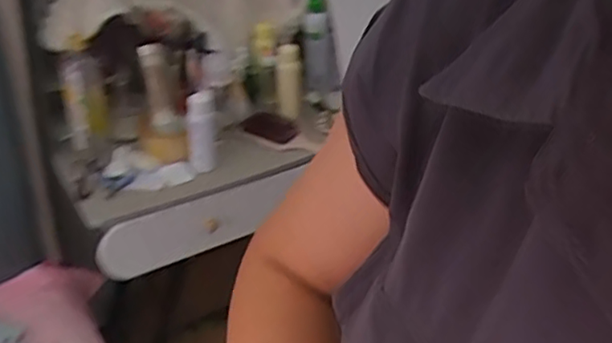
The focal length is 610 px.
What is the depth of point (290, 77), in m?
1.15
